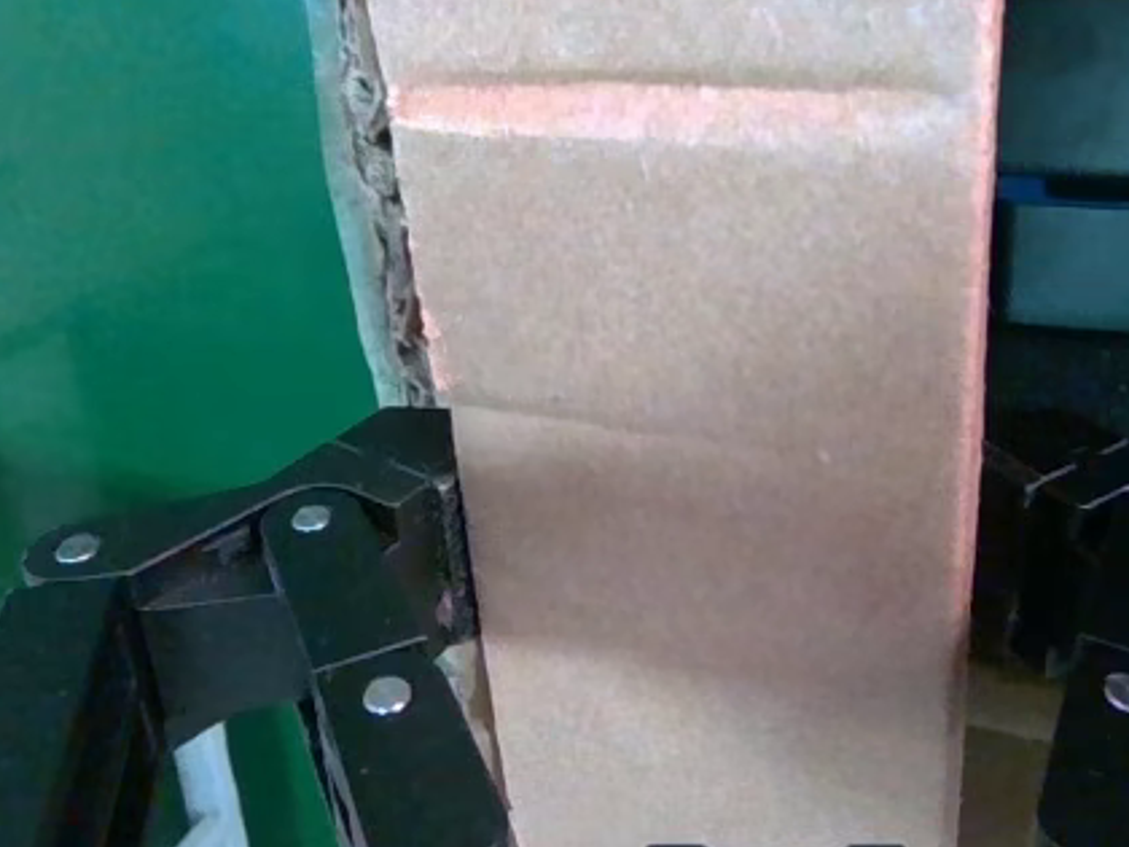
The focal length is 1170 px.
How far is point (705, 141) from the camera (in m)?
0.113
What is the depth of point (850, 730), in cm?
12.9
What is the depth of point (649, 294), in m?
0.120
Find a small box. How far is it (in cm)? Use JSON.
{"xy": [697, 337], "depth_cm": 12.0}
